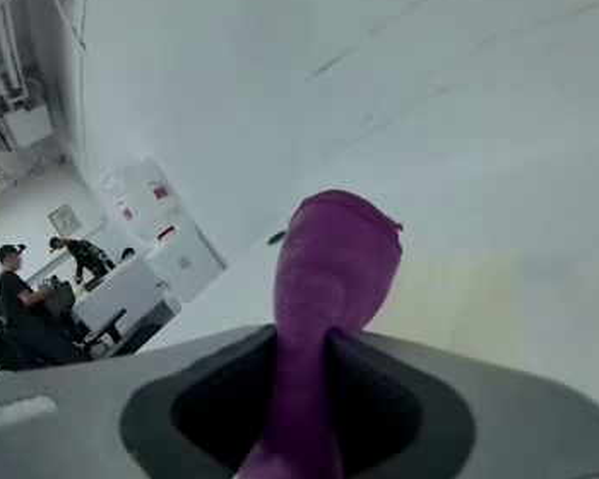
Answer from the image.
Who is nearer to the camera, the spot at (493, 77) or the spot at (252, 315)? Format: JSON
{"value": "spot at (493, 77)"}
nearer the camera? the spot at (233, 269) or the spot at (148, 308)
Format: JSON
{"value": "spot at (233, 269)"}
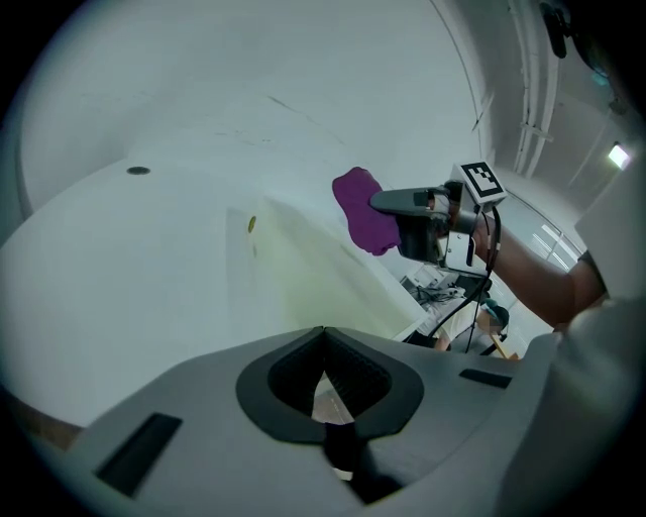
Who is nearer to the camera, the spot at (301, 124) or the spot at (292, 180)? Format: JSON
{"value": "spot at (301, 124)"}
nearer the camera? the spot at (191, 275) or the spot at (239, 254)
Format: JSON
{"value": "spot at (191, 275)"}
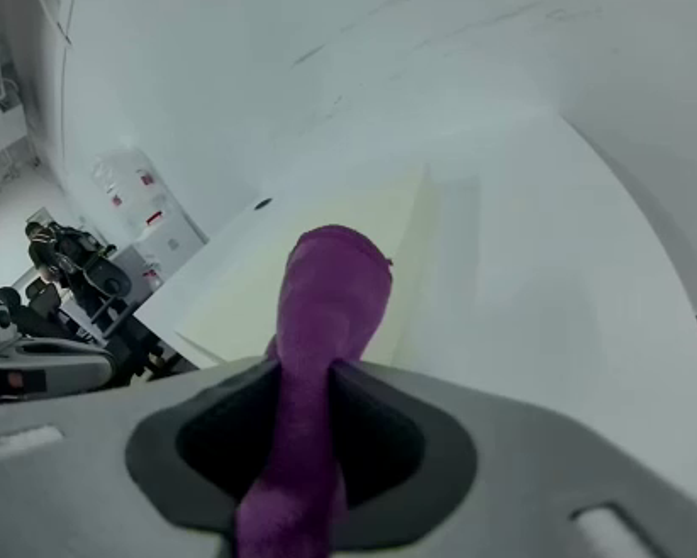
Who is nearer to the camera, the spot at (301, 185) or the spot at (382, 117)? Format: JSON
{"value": "spot at (382, 117)"}
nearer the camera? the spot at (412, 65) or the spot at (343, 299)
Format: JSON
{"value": "spot at (343, 299)"}
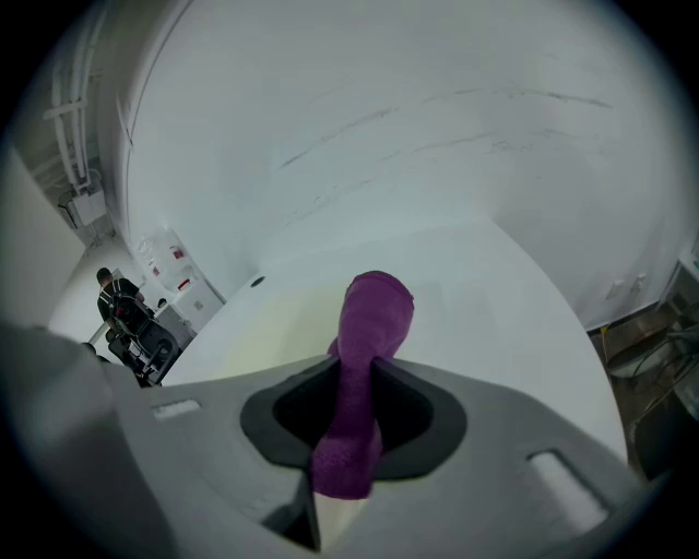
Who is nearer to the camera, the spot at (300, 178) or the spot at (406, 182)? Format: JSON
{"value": "spot at (406, 182)"}
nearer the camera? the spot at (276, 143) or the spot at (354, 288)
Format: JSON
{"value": "spot at (354, 288)"}
